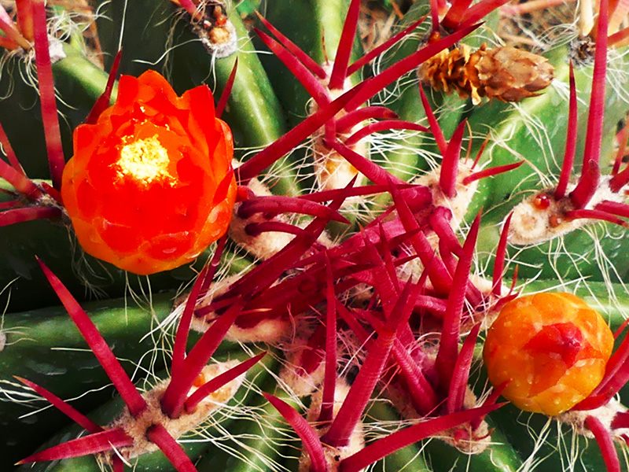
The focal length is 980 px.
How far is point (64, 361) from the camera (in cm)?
21.4
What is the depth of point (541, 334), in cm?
19.0
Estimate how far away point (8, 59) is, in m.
0.239
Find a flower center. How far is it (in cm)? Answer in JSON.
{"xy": [145, 161], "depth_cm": 17.7}
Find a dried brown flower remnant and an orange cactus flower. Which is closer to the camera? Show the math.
Dried brown flower remnant: at (487, 72), depth ≈ 22.9 cm
Orange cactus flower: at (151, 178), depth ≈ 17.7 cm
Depths: 17.7 < 22.9
Answer: orange cactus flower
